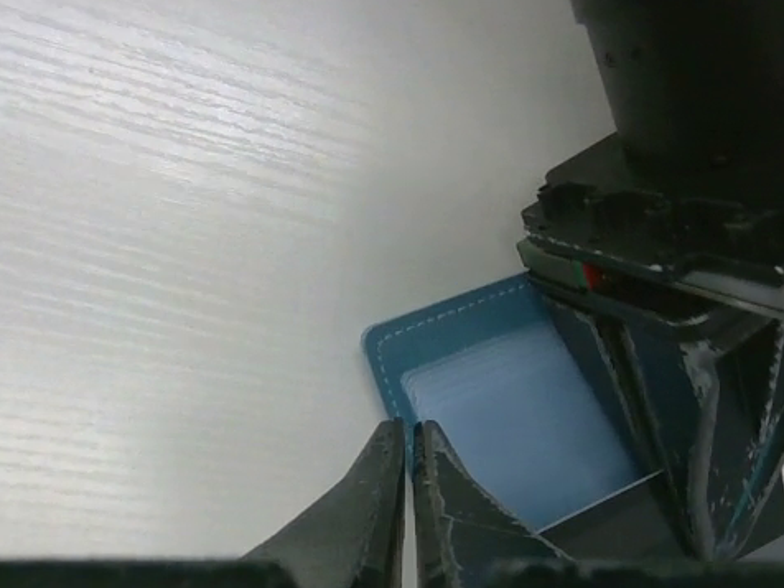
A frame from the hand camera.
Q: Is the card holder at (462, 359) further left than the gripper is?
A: No
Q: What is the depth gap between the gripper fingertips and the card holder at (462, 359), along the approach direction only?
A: 0.032 m
